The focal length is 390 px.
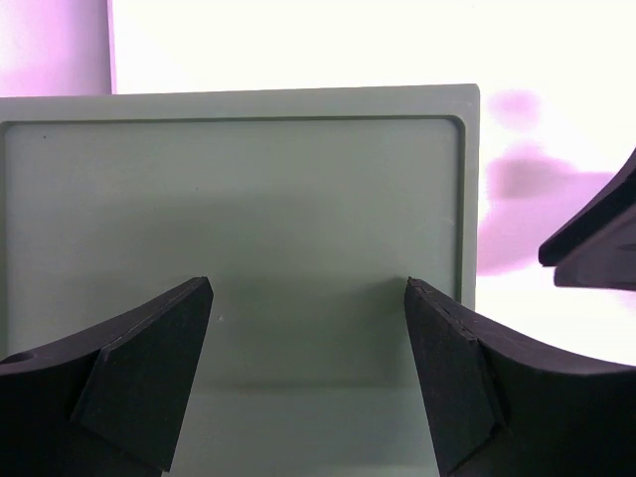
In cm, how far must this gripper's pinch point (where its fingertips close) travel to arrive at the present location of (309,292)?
0.5

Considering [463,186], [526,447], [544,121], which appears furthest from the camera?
[544,121]

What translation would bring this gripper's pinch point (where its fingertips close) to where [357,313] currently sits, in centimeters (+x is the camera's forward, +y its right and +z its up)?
(0.2, 2.1, -1.0)

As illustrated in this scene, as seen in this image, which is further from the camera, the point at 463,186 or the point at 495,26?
the point at 495,26

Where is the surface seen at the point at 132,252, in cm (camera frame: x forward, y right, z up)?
(16.0, -7.8, -0.6)

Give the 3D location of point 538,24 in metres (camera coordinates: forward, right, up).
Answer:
(0.341, 0.192, 0.190)

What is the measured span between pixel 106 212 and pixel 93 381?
10.3cm

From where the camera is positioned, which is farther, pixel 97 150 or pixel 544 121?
pixel 544 121

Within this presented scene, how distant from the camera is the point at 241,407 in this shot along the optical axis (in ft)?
0.52

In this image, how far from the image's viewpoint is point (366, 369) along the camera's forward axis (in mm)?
152

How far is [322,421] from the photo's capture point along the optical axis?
0.15 metres

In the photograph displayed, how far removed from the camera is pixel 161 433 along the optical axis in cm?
10.7

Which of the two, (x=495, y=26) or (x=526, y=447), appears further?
(x=495, y=26)

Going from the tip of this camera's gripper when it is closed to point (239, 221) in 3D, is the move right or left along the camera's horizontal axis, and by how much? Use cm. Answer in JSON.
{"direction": "left", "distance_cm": 2.6}

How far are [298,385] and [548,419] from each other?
0.11m

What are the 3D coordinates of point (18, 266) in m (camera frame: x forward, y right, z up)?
(0.165, -0.130, -0.012)

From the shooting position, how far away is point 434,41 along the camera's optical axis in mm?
352

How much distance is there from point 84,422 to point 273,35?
37.4cm

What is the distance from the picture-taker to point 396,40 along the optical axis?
0.35m

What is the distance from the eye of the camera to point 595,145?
34.1cm

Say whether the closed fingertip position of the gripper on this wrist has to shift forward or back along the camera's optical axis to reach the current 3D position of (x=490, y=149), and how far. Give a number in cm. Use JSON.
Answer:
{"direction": "forward", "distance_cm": 20.1}

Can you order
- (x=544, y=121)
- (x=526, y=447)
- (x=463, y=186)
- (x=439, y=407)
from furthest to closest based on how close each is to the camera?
(x=544, y=121), (x=463, y=186), (x=439, y=407), (x=526, y=447)

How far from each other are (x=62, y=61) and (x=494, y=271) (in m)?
0.50

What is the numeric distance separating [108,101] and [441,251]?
143 mm

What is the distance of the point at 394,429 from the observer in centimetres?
15.1

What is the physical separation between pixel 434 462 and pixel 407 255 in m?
0.08

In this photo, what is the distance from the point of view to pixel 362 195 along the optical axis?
0.488 ft
